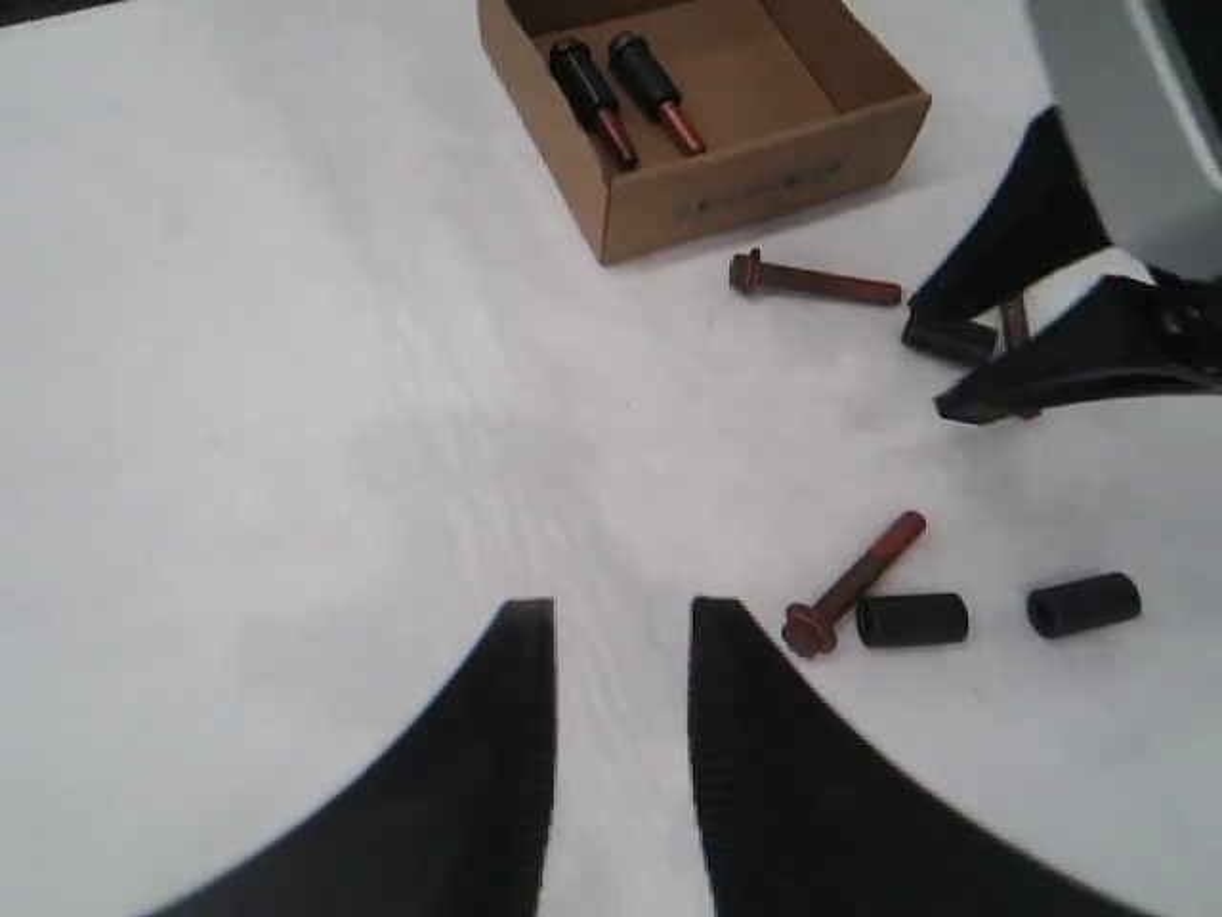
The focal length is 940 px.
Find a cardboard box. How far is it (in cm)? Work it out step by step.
Position in the image: (766, 182)
Endpoints: (527, 132), (917, 132)
Span in the image = 917 − 527 = 390 px
Real span ≈ 16.8 cm
Distance = focal length × real span ÷ span in the image = 940 × 16.8 ÷ 390 = 40.5 cm
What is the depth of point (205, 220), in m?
0.393
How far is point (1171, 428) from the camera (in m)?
0.385
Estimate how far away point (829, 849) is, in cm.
6.6
